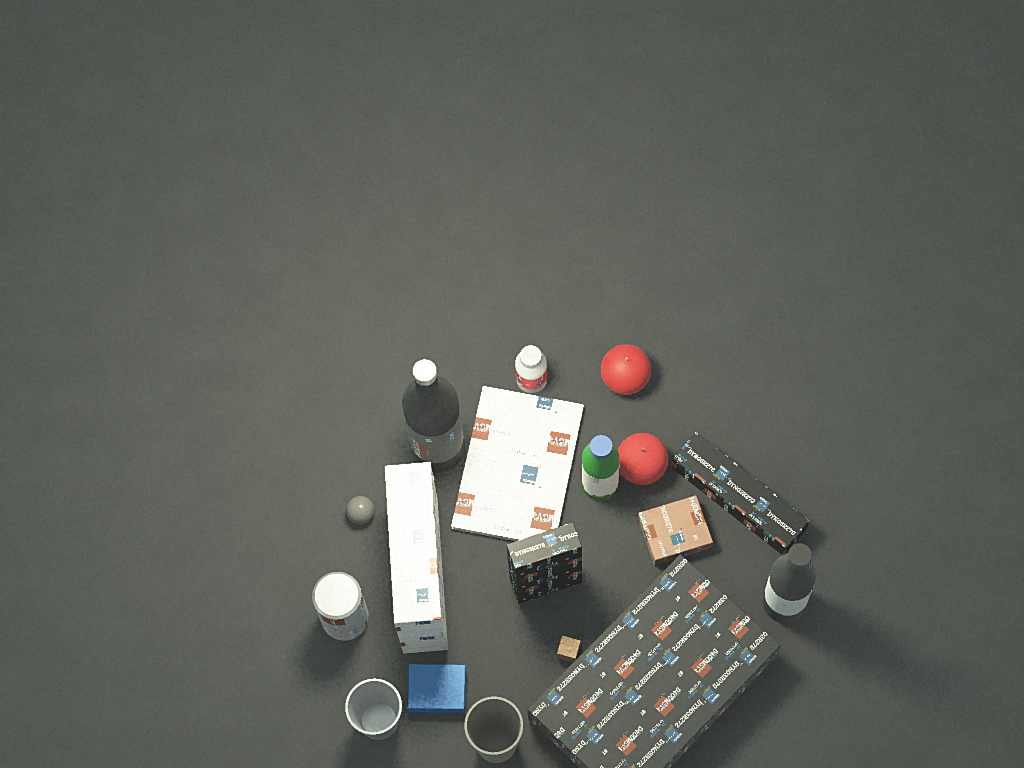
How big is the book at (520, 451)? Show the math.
True span ≈ 21.6 cm
Edges: (502, 538), (532, 395)
Span in pixels = √((532 - 502)² + (538 - 395)²) = 146 px
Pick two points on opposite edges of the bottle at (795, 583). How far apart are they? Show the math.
True span ≈ 5.9 cm
Edges: (769, 575), (811, 589)
Span in pixels = √((811 - 769)² + (589 - 575)²) = 44 px
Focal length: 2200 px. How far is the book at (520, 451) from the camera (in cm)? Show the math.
Depth = focal length · true span / span in pixels = 2200 · 21.6 / 146 = 325.5 cm
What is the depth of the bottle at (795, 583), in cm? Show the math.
Depth = focal length · true span / span in pixels = 2200 · 5.9 / 44 = 295.0 cm
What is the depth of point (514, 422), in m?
3.149
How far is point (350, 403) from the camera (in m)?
3.181
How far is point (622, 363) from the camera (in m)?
3.120
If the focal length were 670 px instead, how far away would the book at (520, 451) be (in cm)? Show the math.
Depth = focal length · true span / span in pixels = 670 · 21.6 / 146 = 99.1 cm
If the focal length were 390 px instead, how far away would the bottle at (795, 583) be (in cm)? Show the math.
Depth = focal length · true span / span in pixels = 390 · 5.9 / 44 = 52.3 cm
